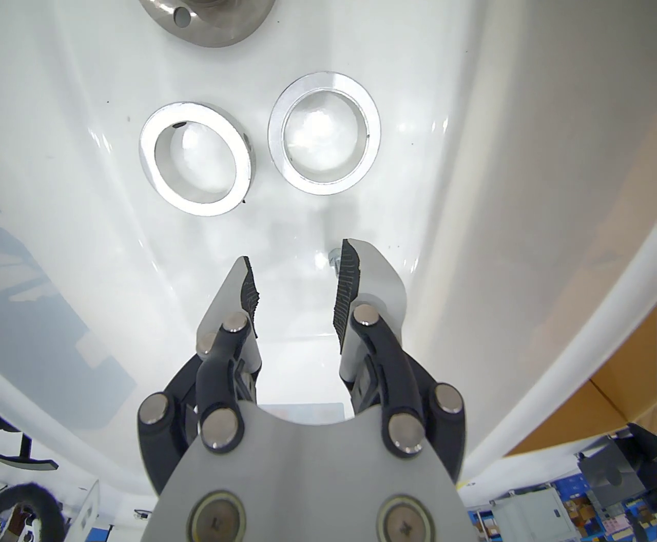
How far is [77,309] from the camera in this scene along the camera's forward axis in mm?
184

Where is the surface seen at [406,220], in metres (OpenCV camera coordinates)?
(0.055, -0.026, 0.145)

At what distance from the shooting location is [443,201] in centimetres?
13.6

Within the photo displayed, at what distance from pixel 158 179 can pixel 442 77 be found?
13.7cm

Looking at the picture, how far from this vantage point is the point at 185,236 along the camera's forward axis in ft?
0.487

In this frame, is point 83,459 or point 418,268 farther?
point 418,268

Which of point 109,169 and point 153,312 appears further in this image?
point 153,312

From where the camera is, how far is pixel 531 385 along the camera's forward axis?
8.1 centimetres

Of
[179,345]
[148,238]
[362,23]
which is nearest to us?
[362,23]

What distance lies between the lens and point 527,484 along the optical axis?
12.001ft

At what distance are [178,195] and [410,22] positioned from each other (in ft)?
0.414

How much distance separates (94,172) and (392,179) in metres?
0.157

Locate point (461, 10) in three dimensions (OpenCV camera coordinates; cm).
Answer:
(6.1, -10.4, 8.8)

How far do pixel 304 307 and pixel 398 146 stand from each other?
0.401 ft

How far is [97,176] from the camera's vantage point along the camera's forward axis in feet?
0.415

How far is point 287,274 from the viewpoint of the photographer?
0.166 m

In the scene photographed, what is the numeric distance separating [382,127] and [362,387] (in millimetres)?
113

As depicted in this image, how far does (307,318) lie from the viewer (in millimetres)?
192

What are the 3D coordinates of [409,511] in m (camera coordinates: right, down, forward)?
(0.019, 0.048, 0.045)

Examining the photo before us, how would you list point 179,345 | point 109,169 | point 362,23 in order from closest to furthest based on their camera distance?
point 362,23, point 109,169, point 179,345

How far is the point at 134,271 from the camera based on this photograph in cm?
16.3

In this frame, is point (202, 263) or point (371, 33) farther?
point (202, 263)

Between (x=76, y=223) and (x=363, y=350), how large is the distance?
17.7 cm
